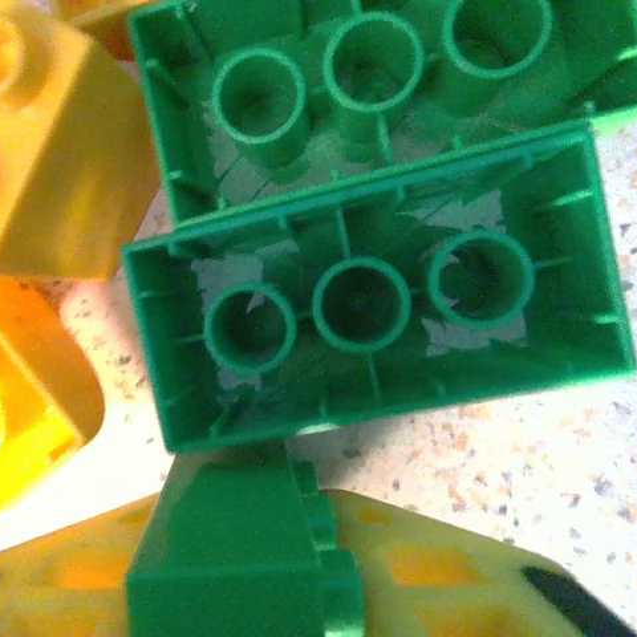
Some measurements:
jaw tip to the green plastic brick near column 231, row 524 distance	4 cm.
